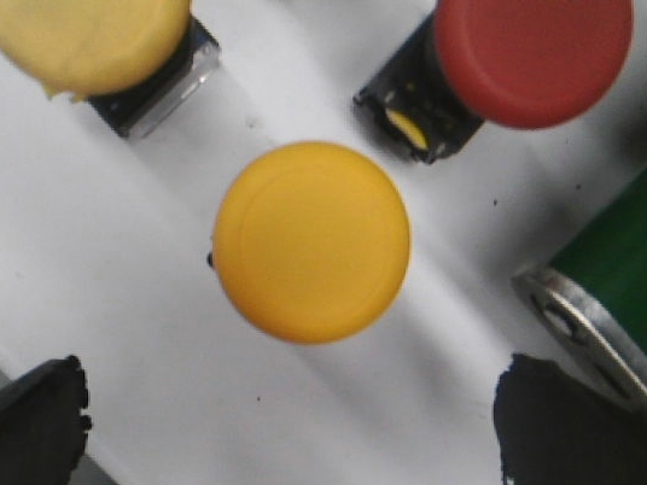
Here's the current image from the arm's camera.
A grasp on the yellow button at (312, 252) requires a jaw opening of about 1.5 in.
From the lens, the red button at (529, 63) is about 4.4 in away.
